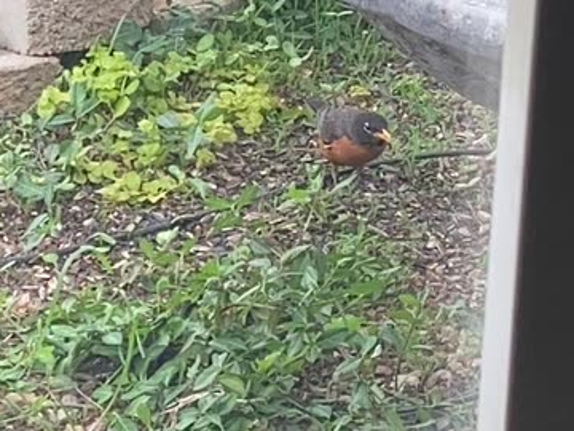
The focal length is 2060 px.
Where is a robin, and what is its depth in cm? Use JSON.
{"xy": [349, 134], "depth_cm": 446.9}
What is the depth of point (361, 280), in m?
4.544
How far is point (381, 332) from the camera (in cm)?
456.4
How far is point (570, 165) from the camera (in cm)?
446.2
